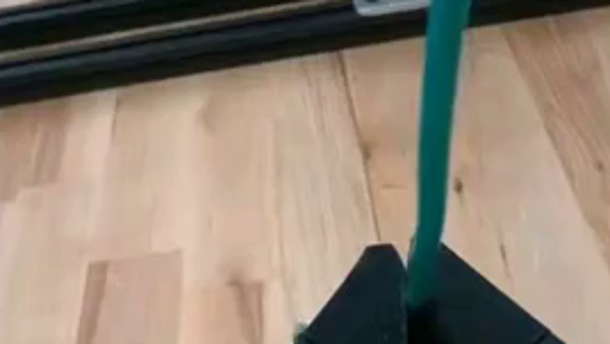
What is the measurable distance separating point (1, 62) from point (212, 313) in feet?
0.70

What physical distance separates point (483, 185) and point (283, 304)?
10.6cm

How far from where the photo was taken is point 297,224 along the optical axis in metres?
0.34

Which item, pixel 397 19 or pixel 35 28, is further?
pixel 35 28

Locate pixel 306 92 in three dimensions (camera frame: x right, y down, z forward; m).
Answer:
(0.001, -0.043, 0.399)

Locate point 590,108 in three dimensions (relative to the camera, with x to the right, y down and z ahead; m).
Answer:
(0.141, -0.032, 0.357)

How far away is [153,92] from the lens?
420mm

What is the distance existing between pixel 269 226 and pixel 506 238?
0.346 feet

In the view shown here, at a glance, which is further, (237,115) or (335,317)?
(237,115)

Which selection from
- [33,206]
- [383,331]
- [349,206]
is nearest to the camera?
[383,331]

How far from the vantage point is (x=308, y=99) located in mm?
395

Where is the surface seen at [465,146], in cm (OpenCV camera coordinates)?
(7.8, -1.2, 35.2)

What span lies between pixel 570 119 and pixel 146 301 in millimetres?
215

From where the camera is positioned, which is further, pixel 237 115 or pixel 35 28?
pixel 35 28

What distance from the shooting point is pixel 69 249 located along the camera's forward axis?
34.9 cm

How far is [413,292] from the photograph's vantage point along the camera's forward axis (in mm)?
87

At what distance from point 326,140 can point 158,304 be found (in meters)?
0.12

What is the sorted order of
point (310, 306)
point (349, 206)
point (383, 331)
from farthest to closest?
point (349, 206) → point (310, 306) → point (383, 331)

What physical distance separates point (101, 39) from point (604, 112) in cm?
27.7

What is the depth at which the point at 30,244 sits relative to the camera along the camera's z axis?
35.5cm

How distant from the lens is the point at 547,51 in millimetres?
389

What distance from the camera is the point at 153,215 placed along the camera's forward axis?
1.165 feet

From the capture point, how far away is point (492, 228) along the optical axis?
1.040 ft
